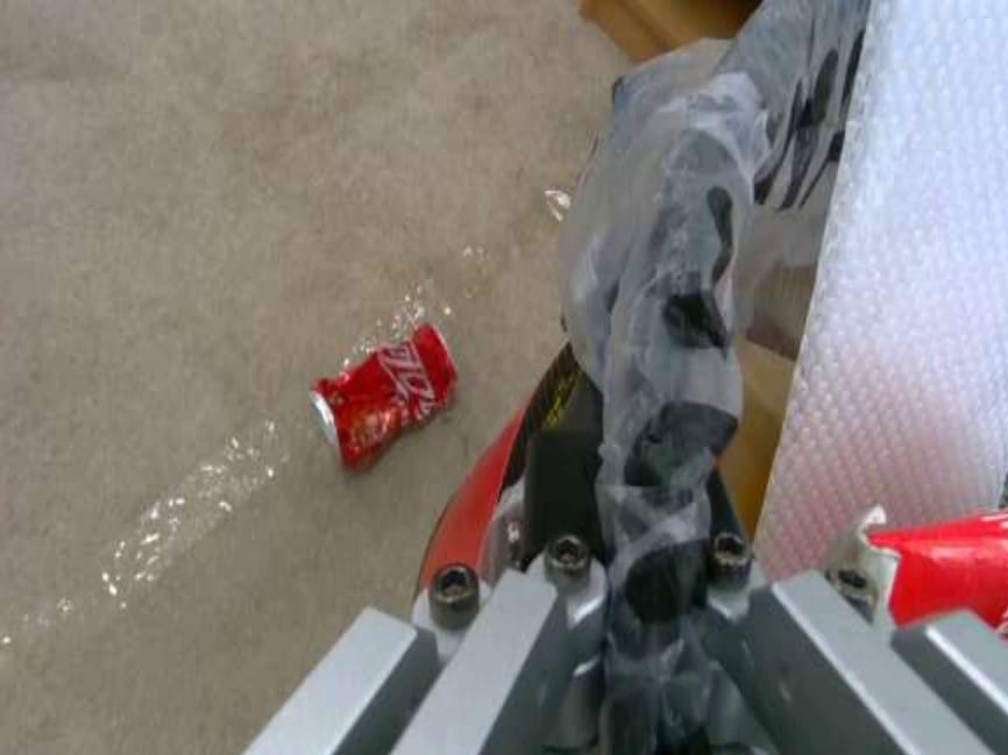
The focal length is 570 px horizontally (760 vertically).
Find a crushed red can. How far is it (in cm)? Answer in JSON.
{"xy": [385, 393], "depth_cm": 51.2}
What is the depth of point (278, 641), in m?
0.449
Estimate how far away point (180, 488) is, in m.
0.470
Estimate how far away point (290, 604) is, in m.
0.460
